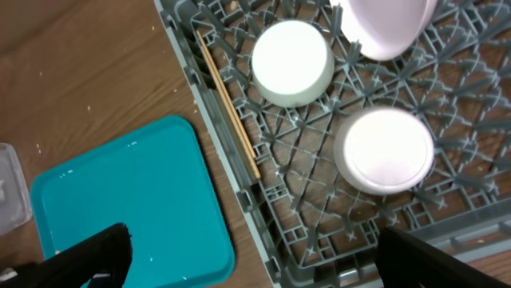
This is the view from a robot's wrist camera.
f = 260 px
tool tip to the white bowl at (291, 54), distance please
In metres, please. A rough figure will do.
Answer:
Roughly 0.28 metres.
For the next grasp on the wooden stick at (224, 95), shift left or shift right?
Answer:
Easy: left.
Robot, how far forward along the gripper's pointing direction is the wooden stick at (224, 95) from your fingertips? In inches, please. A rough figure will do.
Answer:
14 inches.
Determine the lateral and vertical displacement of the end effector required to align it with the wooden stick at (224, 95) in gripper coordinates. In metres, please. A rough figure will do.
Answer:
Move the gripper 0.05 metres to the left and 0.04 metres down.
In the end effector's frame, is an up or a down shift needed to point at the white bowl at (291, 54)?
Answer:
To aim directly at the white bowl at (291, 54), the end effector must shift, in its own frame, up.
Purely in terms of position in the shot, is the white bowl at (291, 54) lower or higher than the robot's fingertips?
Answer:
The white bowl at (291, 54) is higher in the shot.
